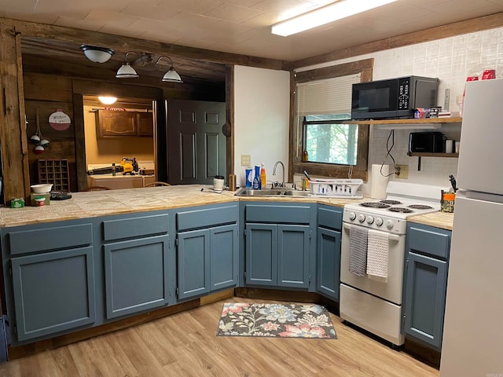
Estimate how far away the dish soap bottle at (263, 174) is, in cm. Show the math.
Edges: (262, 163), (263, 188)
Physical size ≈ 25.2 cm
Size in the image = √((263 - 262)² + (188 - 163)²) = 25 px
Focal length ≈ 380 px
Distance = focal length × physical size / size in the image = 380 × 25.2 / 25 = 383.0 cm
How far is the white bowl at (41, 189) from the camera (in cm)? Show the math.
Edges: (30, 187), (52, 186)
Physical size ≈ 17.1 cm
Size in the image = √((52 - 30)² + (187 - 186)²) = 22 px
Distance = focal length × physical size / size in the image = 380 × 17.1 / 22 = 295.4 cm
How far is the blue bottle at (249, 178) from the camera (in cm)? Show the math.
Edges: (248, 167), (249, 187)
Physical size ≈ 20.1 cm
Size in the image = √((249 - 248)² + (187 - 167)²) = 20 px
Distance = focal length × physical size / size in the image = 380 × 20.1 / 20 = 381.9 cm
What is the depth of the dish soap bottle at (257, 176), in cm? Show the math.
Edges: (257, 165), (257, 189)
Physical size ≈ 23.7 cm
Size in the image = 189 - 165 = 24 px
Distance = focal length × physical size / size in the image = 380 × 23.7 / 24 = 375.2 cm
